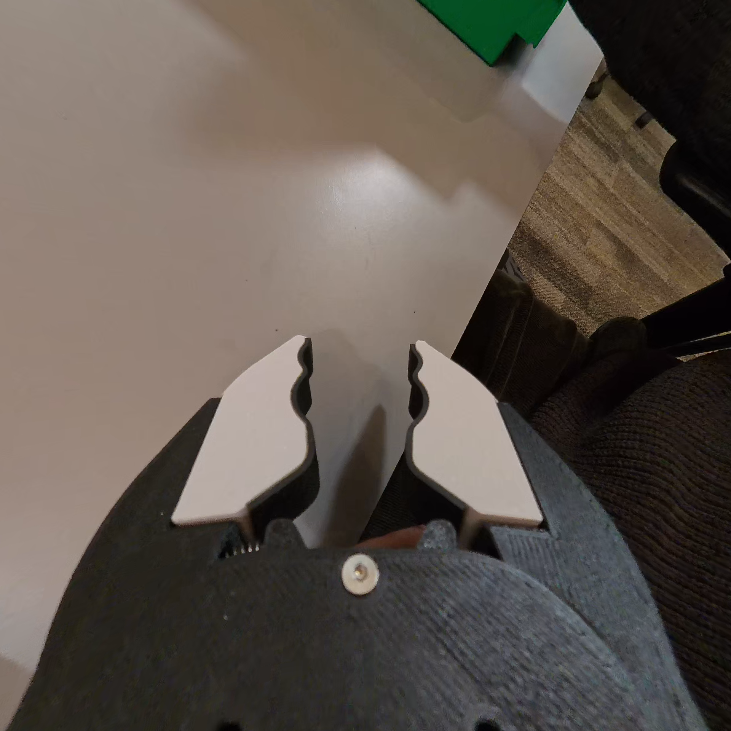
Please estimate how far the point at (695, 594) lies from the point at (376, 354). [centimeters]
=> 18.3 cm or so.
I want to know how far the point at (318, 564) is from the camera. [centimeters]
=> It's about 5.1 cm away.
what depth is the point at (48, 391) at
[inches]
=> Its depth is about 4.6 in.
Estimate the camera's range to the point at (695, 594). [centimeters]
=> The point at (695, 594) sits about 14.0 cm away.
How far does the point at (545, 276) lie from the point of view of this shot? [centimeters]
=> Around 124.6 cm.
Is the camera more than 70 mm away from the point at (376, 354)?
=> yes
